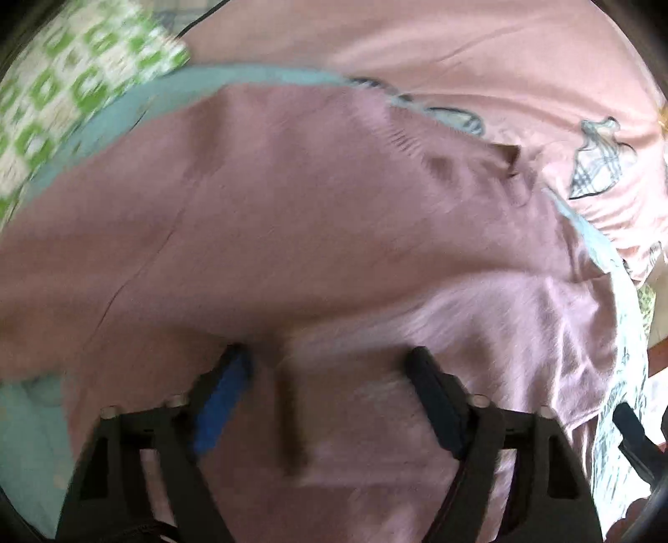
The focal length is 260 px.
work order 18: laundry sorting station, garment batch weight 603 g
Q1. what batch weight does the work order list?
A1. 603 g

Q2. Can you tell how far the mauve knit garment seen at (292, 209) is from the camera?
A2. Roughly 13 cm.

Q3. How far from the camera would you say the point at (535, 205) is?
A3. Roughly 19 cm.

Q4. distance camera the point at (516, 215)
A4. Roughly 18 cm.

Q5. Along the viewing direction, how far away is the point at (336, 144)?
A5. Roughly 15 cm.

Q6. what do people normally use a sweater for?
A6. it's worn on the upper body to keep warm.

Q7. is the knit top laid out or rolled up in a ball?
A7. laid out, with part folded over

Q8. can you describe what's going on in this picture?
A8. a dusty pink knit top is spread out over pale blue-green fabric, with dark gripper jaws reaching in from the bottom edge. behind it there's a light pink cloth with plaid patches, and a green and white patterned piece sits in the top left corner.

